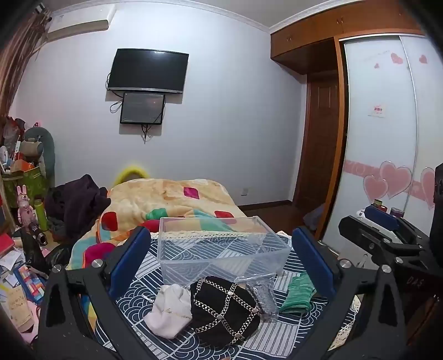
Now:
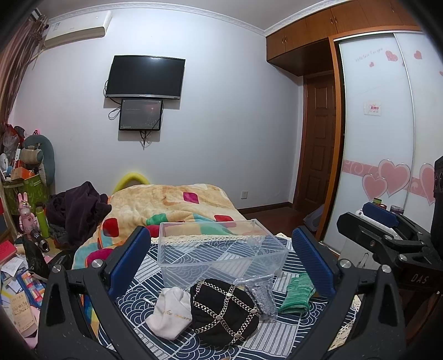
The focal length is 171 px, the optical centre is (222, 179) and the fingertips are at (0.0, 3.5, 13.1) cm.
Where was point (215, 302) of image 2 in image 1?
[216, 300]
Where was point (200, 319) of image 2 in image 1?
[201, 318]
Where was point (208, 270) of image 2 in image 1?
[208, 268]
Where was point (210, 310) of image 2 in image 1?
[211, 309]
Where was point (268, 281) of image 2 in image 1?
[269, 280]
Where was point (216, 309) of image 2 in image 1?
[217, 308]
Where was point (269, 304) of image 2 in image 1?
[270, 304]
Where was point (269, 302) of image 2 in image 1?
[270, 301]
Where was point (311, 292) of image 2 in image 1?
[313, 291]
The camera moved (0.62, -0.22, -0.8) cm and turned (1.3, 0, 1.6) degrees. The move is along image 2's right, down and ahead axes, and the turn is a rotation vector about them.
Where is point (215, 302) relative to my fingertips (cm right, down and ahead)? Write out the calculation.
Same point in image 1: (216, 300)
Lens distortion: too large to triangulate
Depth by eye ~ 19.2 cm
Right of the camera ~ -0.9 cm
Down from the camera ~ 17.0 cm
Offset = (right, down, depth) - fingertips = (-0.9, 17.0, 19.2) - (0.0, 3.5, 13.1) = (-0.9, 13.5, 6.1) cm
Between the fingers? no
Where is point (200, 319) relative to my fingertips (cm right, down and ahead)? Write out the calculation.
Same point in image 1: (201, 318)
Lens distortion: too large to triangulate
Depth by eye ~ 16.4 cm
Right of the camera ~ -2.7 cm
Down from the camera ~ 18.1 cm
Offset = (right, down, depth) - fingertips = (-2.7, 18.1, 16.4) - (0.0, 3.5, 13.1) = (-2.7, 14.6, 3.3) cm
Between the fingers? no
